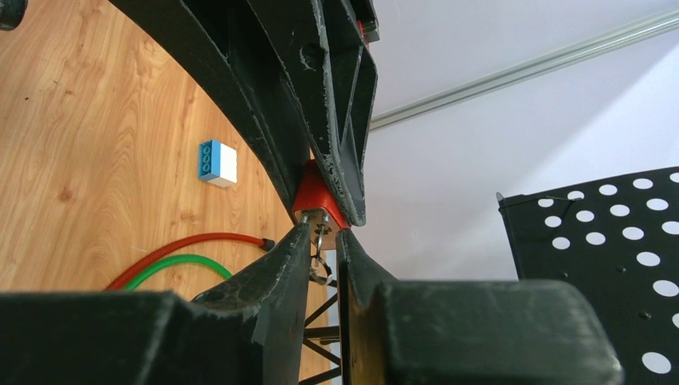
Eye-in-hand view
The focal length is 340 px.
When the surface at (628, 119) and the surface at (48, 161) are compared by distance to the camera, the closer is the surface at (48, 161).
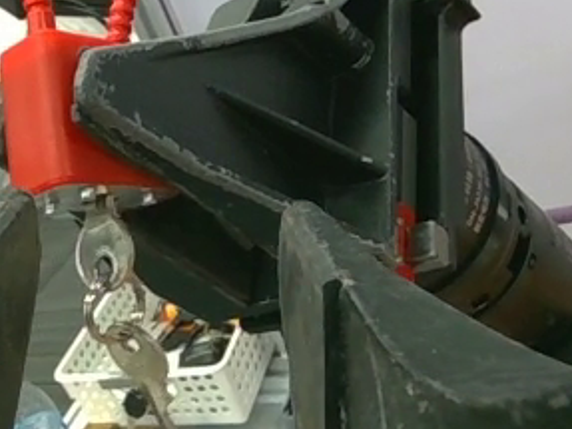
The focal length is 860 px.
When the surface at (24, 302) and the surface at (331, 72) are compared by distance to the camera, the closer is the surface at (24, 302).
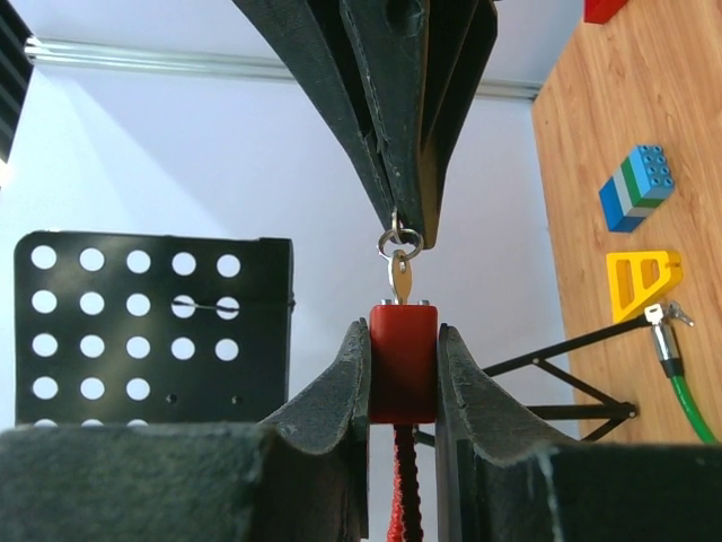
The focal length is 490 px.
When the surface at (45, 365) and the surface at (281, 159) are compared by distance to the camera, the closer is the surface at (45, 365).
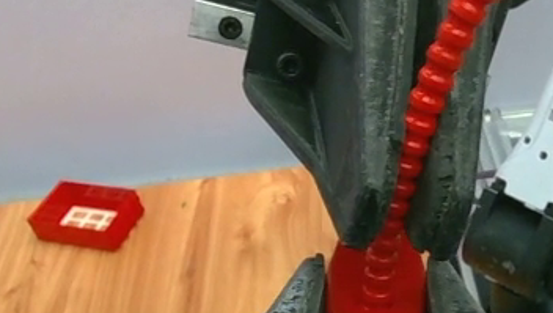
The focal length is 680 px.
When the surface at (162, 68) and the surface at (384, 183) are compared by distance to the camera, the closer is the surface at (384, 183).
